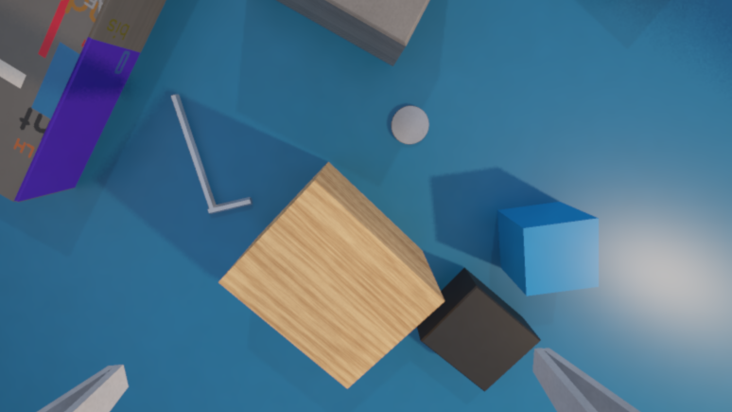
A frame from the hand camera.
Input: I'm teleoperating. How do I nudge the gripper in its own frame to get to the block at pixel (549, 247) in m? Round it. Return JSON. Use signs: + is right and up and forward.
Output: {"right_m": 0.09, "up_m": 0.00, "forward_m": 0.08}
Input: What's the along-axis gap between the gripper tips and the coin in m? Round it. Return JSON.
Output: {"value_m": 0.11}
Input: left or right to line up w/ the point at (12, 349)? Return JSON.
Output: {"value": "left"}
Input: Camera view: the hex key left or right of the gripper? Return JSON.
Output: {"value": "left"}
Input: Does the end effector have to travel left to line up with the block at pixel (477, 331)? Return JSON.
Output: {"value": false}
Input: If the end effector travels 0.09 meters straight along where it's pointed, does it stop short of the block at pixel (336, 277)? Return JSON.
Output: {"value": false}
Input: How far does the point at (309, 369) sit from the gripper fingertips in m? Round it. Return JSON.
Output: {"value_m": 0.14}
